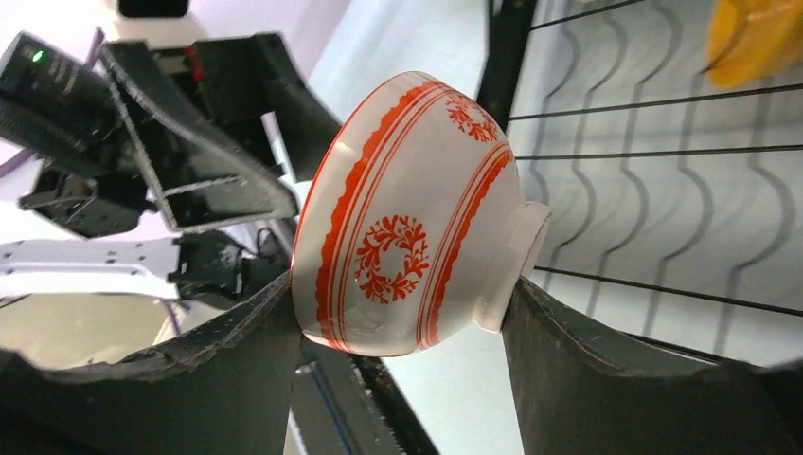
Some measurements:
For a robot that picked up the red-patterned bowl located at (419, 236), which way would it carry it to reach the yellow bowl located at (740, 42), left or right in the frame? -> Right.
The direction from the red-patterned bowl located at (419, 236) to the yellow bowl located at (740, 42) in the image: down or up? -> Up.
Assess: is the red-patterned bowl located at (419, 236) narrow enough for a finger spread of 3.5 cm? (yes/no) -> No.
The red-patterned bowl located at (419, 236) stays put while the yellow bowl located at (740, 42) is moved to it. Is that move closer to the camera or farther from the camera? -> Closer.
